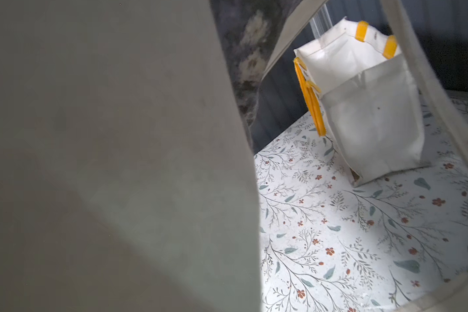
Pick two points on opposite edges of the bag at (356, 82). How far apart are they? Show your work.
Physical size ≈ 38.1 cm
Opposite edges: (334, 26), (392, 171)
Size in pixels = sqrt((392 - 334)^2 + (171 - 26)^2) = 156 px
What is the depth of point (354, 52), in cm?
58.8
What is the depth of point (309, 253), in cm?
46.6
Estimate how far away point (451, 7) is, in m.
0.453
